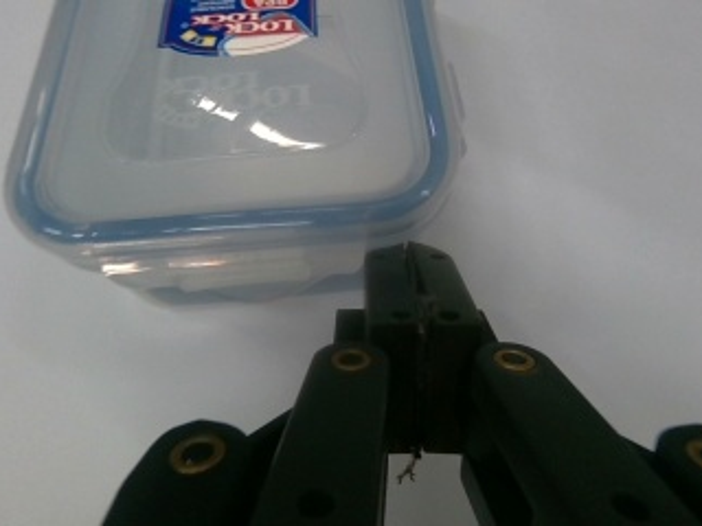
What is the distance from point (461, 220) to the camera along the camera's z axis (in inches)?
5.79

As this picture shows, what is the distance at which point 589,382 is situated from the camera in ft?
0.410

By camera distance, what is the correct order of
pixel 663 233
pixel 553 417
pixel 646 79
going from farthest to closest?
pixel 646 79 → pixel 663 233 → pixel 553 417

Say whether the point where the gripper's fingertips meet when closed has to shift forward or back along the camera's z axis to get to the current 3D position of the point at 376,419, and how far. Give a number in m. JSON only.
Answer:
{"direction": "back", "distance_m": 0.055}

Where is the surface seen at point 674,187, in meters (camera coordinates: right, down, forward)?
(0.103, -0.024, 0.149)

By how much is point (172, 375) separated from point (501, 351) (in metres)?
0.094

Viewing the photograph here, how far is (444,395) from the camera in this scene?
0.247 feet

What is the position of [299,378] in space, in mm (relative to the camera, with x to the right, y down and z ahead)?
(-14, 31, 128)

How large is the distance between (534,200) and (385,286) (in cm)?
8.6

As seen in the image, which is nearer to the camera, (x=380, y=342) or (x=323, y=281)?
(x=380, y=342)

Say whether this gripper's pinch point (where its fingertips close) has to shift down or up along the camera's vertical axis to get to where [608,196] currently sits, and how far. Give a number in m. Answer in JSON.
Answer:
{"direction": "up", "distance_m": 0.028}

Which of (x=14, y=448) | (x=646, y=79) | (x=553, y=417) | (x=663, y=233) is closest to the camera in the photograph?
(x=553, y=417)

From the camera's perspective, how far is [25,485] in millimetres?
119

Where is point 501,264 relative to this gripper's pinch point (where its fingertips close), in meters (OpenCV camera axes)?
(0.034, -0.006, 0.028)

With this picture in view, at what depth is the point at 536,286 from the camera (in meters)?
0.137

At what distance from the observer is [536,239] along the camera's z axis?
143 mm

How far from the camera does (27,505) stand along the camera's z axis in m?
0.117

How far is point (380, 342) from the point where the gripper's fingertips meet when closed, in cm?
3.9

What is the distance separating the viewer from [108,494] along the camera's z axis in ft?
0.384

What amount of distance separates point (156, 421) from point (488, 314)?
0.307 ft

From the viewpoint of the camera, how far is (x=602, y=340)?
0.425 ft

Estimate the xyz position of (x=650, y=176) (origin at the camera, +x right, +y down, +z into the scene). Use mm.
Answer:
(96, -28, 151)

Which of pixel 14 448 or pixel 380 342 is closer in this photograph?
pixel 380 342

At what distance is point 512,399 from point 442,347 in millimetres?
15

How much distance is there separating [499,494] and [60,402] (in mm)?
116
